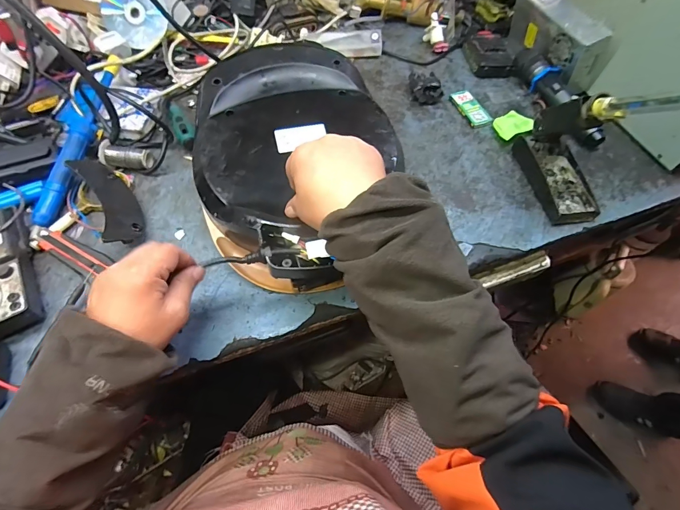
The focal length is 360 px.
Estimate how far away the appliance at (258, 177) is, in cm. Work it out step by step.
Edge pixels: (298, 41), (298, 292)
True size ≈ 33.9 cm
Size in pixels = 292 − 41 = 251 px
Distance = focal length × true size ÷ size in pixels = 360 × 33.9 ÷ 251 = 48.6 cm
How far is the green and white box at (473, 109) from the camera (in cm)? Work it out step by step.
Edge pixels: (456, 92), (484, 125)
True size ≈ 8.0 cm
Size in pixels = √((484 − 456)² + (125 − 92)²) = 43 px
Distance = focal length × true size ÷ size in pixels = 360 × 8.0 ÷ 43 = 67.0 cm
